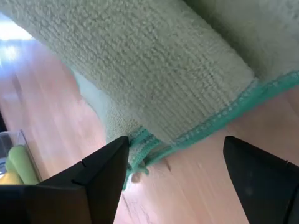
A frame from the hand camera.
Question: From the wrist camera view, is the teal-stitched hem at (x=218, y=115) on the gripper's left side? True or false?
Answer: false

